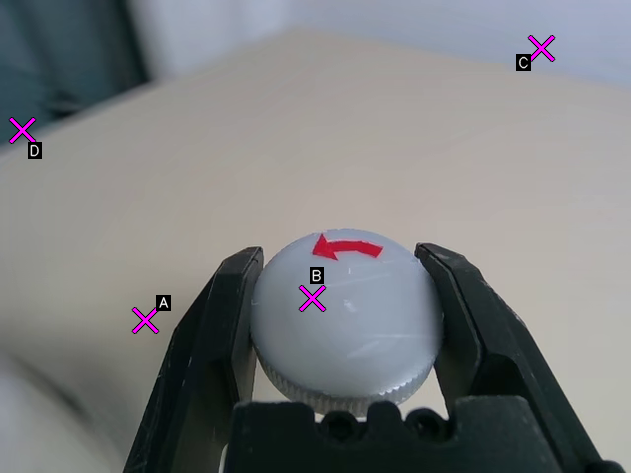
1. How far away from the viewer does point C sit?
0.923 meters
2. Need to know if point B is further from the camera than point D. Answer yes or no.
no
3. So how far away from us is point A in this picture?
0.379 meters
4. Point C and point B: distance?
1.099 meters
